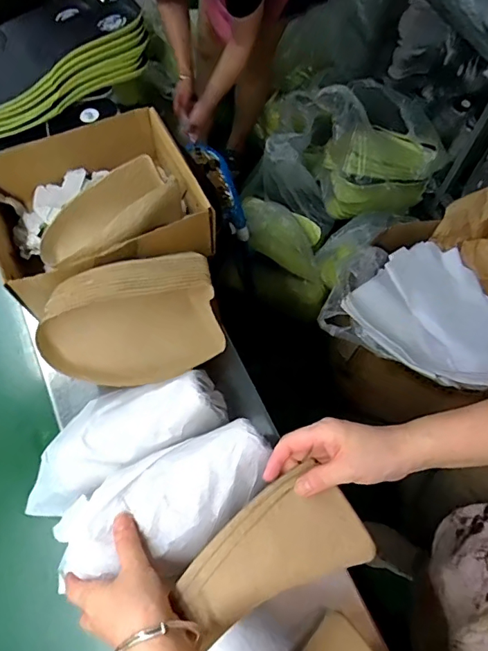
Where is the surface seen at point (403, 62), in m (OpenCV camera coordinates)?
(0.495, -0.814, 1.442)

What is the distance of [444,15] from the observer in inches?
49.76

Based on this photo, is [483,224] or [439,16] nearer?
[483,224]

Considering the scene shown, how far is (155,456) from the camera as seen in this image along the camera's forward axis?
45.7 centimetres

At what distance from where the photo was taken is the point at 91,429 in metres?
0.504

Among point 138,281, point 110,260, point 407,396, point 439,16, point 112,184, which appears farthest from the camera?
point 439,16

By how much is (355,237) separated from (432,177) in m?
0.293

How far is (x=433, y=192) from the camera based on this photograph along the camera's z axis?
140.3 centimetres

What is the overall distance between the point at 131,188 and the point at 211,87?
65.7 cm

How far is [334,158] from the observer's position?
136.4 cm

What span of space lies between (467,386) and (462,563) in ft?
0.992

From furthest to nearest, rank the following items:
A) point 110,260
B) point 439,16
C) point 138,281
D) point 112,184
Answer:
point 439,16
point 112,184
point 110,260
point 138,281

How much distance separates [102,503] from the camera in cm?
43.3

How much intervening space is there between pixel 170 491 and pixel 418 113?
4.151ft

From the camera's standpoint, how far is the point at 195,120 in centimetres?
124.8

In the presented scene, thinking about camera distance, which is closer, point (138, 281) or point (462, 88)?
point (138, 281)

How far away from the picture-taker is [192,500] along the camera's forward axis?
42.3cm

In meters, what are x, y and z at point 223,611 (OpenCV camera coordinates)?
(-0.017, 0.232, 0.368)

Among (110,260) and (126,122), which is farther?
(126,122)

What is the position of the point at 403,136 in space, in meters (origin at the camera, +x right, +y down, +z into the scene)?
(0.453, -0.539, 1.319)

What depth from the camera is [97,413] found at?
52.1cm

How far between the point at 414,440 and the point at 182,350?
27.7cm

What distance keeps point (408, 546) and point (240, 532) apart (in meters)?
0.874
